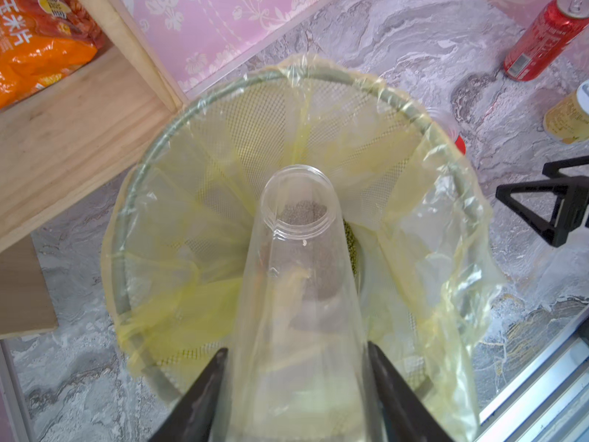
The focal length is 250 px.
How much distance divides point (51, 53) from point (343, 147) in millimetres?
302

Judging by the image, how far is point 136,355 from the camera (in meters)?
0.146

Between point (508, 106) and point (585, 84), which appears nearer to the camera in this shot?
point (585, 84)

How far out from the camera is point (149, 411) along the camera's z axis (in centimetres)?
38.6

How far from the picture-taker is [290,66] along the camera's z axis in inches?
7.12

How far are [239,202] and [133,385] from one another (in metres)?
0.338

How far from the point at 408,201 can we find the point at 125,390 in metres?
0.488

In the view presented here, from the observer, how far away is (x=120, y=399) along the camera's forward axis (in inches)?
15.53

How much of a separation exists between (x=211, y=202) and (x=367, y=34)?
0.506m

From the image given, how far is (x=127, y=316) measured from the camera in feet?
0.498

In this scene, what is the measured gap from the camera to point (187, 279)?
0.203m

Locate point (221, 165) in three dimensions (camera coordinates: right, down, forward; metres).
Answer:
(-0.070, -0.050, 0.238)

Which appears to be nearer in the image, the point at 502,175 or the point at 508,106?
the point at 502,175

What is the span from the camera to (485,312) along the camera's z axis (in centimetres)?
12.8

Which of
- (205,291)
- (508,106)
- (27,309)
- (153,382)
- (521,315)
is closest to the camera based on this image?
(153,382)

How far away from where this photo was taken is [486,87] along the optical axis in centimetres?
46.3

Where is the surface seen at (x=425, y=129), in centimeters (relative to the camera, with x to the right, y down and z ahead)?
(8.7, -5.7, 16.3)
